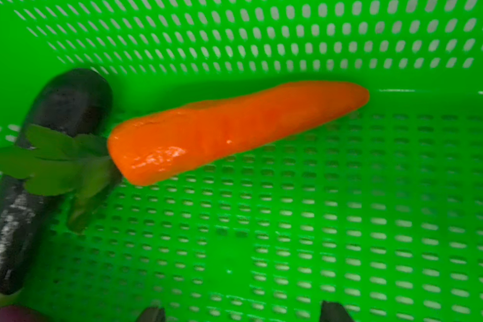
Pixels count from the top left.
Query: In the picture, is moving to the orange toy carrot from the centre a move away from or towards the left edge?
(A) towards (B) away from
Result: (A) towards
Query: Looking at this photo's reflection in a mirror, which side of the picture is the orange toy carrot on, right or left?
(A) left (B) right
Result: (B) right
